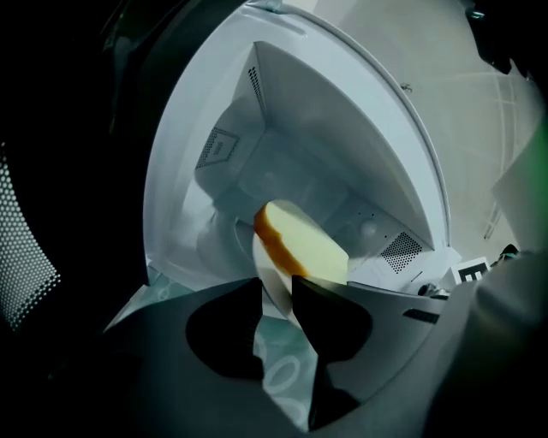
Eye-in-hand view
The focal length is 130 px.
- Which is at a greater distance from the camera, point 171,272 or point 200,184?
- Point 200,184
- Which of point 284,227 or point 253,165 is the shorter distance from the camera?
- Point 284,227
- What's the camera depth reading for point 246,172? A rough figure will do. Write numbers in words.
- Thirty-one centimetres
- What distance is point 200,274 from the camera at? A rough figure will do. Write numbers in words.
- Eleven centimetres
